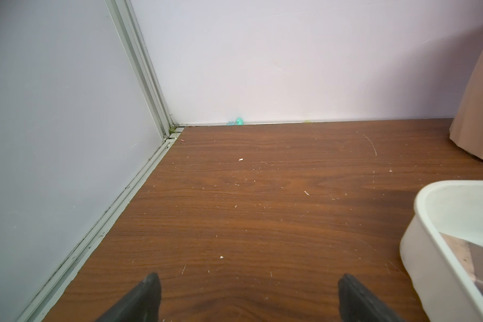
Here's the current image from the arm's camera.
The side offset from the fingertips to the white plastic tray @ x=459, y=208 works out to 9.0 in to the right.
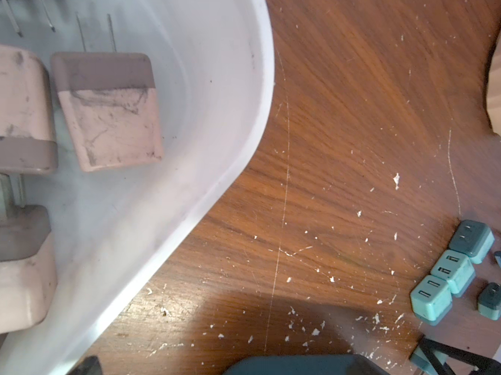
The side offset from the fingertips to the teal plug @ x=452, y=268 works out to 11.3 in to the right.
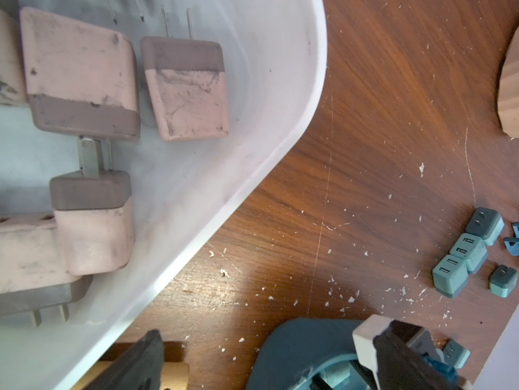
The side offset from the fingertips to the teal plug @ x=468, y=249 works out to 11.5 in to the right.
